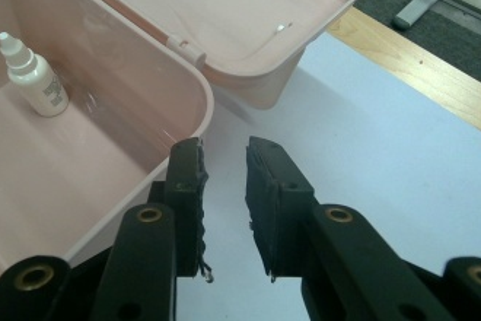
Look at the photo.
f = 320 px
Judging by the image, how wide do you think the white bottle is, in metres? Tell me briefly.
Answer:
The width of the white bottle is 0.028 metres.
